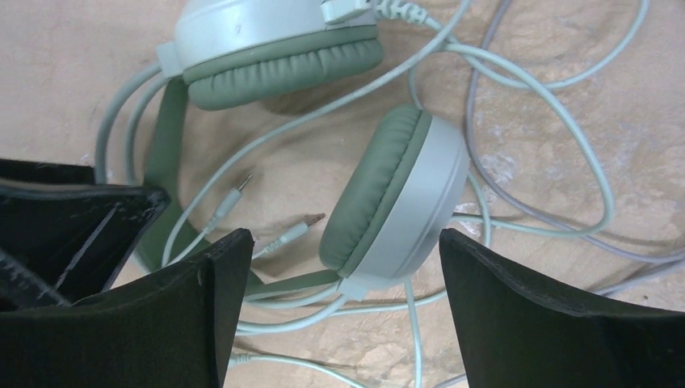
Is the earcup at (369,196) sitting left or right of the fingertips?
Right
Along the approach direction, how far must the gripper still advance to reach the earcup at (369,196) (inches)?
0.5 inches
